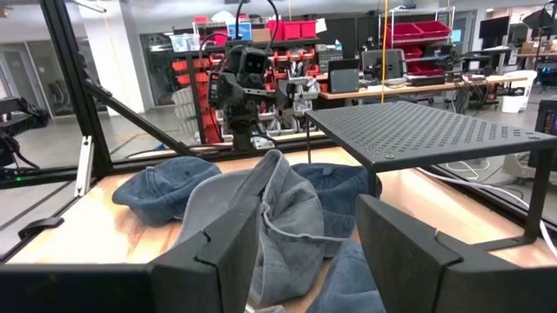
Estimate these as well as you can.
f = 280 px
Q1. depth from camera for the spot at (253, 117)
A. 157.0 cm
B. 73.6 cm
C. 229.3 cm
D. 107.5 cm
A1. B.

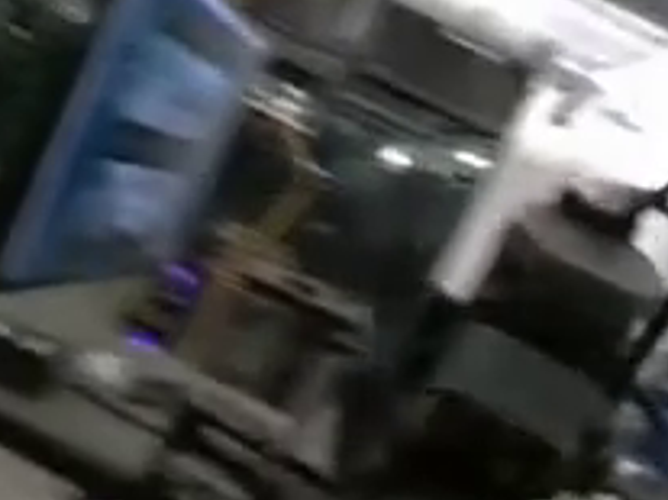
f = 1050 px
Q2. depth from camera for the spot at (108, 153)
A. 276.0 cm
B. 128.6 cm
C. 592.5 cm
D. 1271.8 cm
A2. B.

